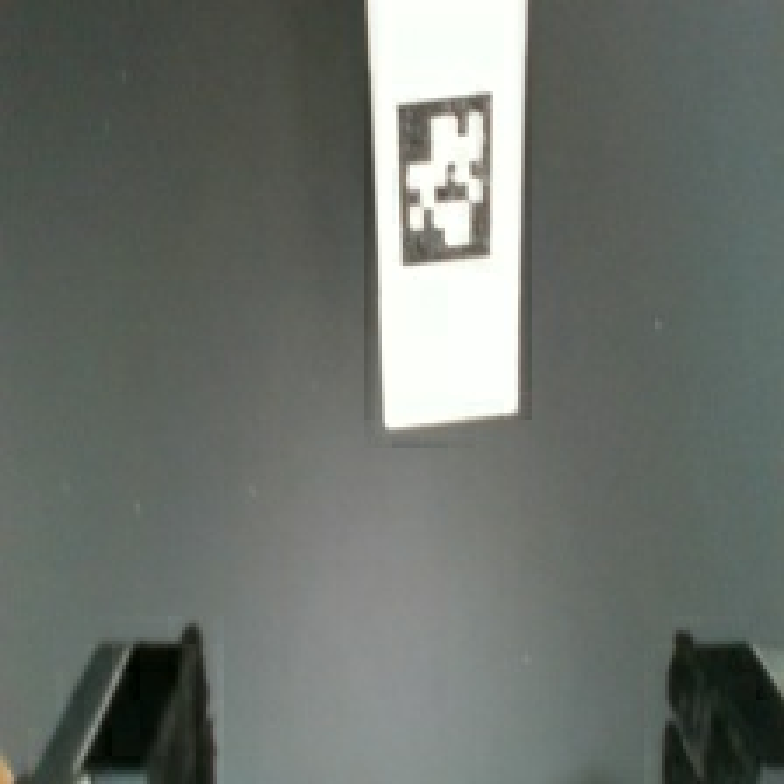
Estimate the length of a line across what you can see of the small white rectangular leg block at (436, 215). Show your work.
Real size ~ 3.1 cm
Opposite edges: (376, 215), (523, 215)
Size in pixels = 523 - 376 = 147 px
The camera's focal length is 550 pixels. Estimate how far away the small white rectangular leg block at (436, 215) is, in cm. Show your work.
Depth = focal length * real size / size in pixels = 550 * 3.1 / 147 = 11.6 cm
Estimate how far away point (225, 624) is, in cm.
17.6
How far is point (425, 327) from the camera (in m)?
0.122
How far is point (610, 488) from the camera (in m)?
0.166
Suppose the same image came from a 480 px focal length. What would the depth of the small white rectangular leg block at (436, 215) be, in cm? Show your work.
Depth = focal length * real size / size in pixels = 480 * 3.1 / 147 = 10.1 cm
